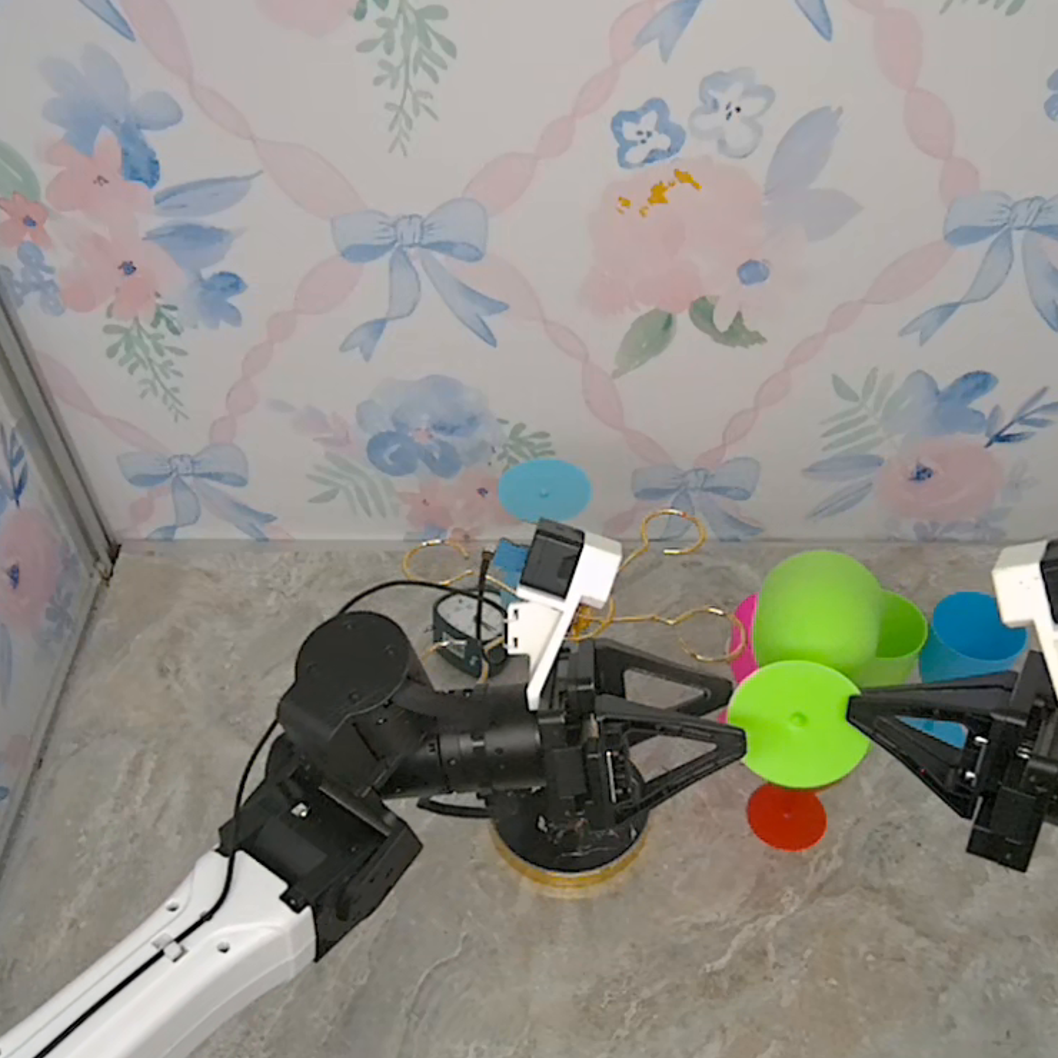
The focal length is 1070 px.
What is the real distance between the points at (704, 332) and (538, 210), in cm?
20.6
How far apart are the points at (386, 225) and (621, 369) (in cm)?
27.0
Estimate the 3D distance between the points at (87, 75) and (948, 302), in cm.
79.2
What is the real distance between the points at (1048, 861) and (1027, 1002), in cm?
14.5
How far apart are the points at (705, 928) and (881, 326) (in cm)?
60.6
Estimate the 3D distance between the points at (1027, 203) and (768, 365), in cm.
26.7
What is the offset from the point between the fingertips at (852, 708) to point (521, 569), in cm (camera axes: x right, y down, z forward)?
-17.1, -7.1, -1.3
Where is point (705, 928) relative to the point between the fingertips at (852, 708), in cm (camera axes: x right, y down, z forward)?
-1.9, 21.3, 39.4
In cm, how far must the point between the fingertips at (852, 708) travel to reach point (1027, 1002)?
50.6
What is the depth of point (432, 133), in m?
0.912
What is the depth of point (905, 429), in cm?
115.1
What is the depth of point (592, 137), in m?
0.914
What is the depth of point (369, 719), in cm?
48.8
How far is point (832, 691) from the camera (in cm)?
54.9
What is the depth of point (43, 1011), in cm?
45.9
